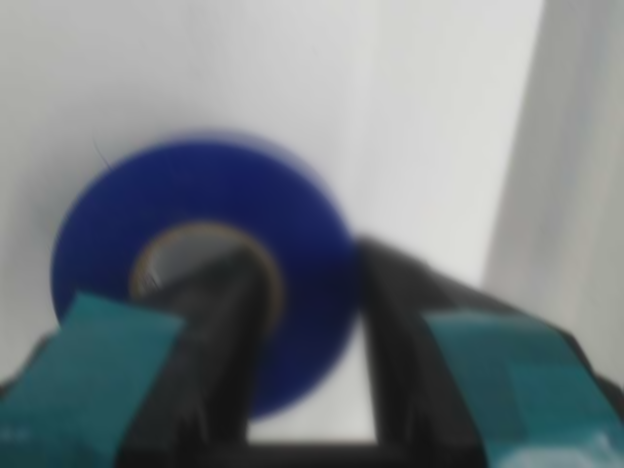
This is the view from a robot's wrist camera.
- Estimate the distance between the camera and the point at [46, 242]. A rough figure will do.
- 18cm
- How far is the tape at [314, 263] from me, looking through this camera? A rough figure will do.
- 14cm
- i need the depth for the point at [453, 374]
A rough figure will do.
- 7cm
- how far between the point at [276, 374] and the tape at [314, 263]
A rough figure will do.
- 3cm
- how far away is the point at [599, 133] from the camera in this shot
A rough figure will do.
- 16cm
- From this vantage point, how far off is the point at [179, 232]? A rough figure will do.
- 14cm
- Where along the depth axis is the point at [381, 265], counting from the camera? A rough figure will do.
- 12cm
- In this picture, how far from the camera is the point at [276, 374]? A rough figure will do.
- 15cm
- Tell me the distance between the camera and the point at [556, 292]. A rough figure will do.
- 17cm
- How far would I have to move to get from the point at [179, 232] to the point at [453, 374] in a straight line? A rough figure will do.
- 8cm
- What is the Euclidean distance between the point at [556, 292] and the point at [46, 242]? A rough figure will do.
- 15cm
